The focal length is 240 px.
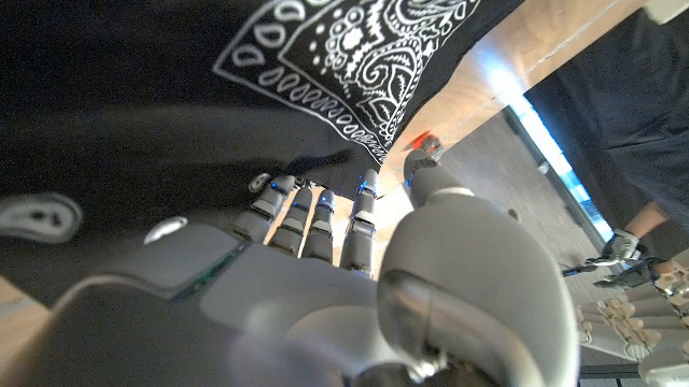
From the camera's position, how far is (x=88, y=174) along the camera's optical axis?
0.084 metres

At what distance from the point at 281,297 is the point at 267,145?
0.078m

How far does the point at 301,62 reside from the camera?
0.307 feet

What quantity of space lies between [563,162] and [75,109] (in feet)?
6.365

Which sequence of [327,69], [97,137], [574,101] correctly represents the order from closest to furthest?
[97,137] < [327,69] < [574,101]

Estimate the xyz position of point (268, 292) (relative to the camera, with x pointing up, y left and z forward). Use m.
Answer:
(-0.022, 0.021, 0.062)

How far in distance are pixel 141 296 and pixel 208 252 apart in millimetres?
17

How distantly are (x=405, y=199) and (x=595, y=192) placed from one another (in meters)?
1.209

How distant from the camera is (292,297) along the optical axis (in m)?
0.063

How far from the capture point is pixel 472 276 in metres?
0.048

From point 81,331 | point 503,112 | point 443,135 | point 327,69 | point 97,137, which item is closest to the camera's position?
point 81,331

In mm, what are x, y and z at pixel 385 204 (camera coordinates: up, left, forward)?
(-9, -124, 800)

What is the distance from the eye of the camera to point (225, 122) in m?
0.097

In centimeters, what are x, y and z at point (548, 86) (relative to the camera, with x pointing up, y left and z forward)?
(55.0, -102.8, 123.2)

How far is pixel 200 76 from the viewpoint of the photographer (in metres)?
0.080

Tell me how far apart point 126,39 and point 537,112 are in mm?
1770

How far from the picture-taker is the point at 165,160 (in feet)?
0.311

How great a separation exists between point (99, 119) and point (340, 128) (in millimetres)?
96

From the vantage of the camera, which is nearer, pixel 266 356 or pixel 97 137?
pixel 266 356

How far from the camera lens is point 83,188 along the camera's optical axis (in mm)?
86

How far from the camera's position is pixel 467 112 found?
380 millimetres

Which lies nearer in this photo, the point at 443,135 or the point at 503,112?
the point at 443,135

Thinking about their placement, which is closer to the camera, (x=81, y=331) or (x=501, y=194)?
(x=81, y=331)
